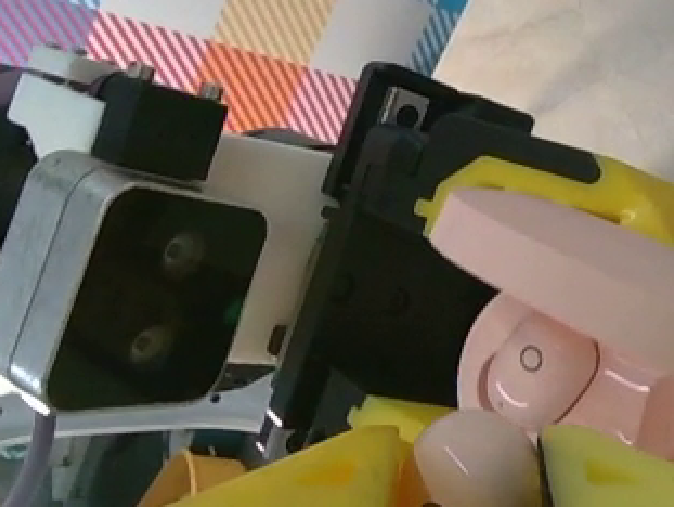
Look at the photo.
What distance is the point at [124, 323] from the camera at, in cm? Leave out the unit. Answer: 15.6
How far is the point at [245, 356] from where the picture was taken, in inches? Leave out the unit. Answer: 8.1
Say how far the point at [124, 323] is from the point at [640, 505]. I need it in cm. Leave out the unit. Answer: 10.5
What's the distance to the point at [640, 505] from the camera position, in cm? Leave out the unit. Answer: 7.2
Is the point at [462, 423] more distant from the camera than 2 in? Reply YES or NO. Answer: YES
